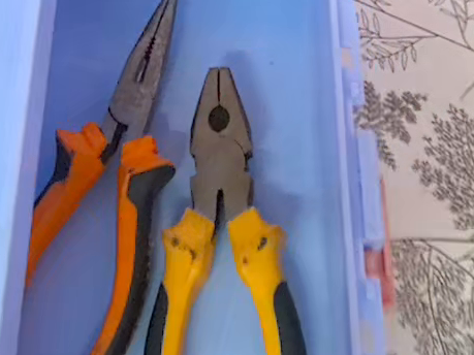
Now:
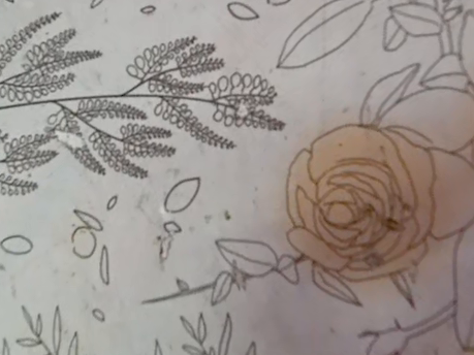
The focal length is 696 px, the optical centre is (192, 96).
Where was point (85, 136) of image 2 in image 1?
out of view
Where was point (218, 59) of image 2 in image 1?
out of view
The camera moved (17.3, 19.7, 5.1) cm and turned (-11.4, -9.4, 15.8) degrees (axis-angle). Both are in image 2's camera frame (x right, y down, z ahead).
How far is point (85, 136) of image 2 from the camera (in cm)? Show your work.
Same point in image 1: out of view, so can't triangulate
Estimated depth ≈ 14.9 cm
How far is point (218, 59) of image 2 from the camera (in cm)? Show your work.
Same point in image 1: out of view, so can't triangulate
Estimated depth ≈ 14.0 cm
